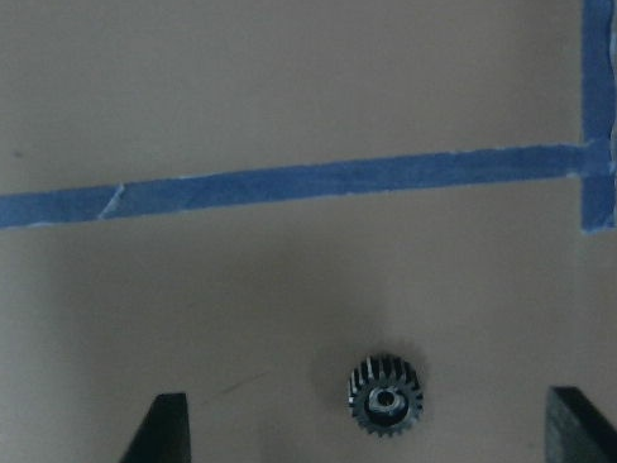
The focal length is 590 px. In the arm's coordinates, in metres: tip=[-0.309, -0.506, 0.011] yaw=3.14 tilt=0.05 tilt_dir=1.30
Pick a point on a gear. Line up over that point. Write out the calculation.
Gear: pixel (384, 396)
Where the gripper would land: (359, 379)
Error right in the picture: about 0.008 m
Error up in the picture: about -0.006 m
Picture right, in the arm's axes = (cos(yaw), sin(yaw)) = (cos(3.14), sin(3.14)) = (-1.000, 0.002)
Picture up, in the arm's axes = (-sin(yaw), cos(yaw)) = (-0.002, -1.000)
Move = error right * picture right + error up * picture up = 0.008 * (-1.000, 0.002) + (-0.006) * (-0.002, -1.000) = (-0.008, 0.006) m
Target = tip + move = (-0.309, -0.506) + (-0.008, 0.006) = (-0.317, -0.500) m
Length of the move = sqrt((-0.008)^2 + 0.006^2) = 0.010 m
Lined up already (within 0.02 m)? 0.010 < 0.02, so yes
